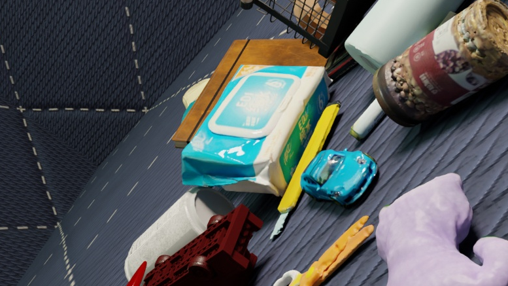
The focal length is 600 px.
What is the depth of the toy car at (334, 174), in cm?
52.4
